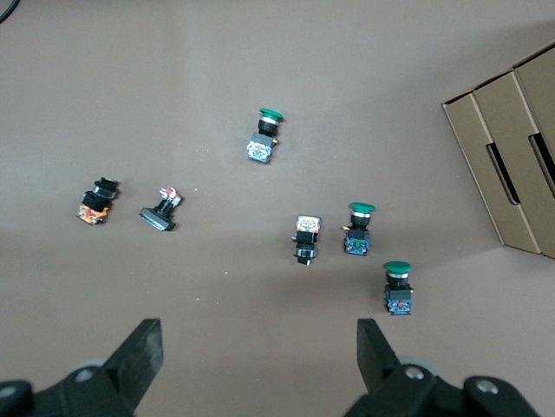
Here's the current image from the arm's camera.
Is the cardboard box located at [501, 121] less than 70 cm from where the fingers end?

yes

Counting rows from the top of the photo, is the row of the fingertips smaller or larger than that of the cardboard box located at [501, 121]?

larger

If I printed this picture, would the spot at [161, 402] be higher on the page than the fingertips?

no

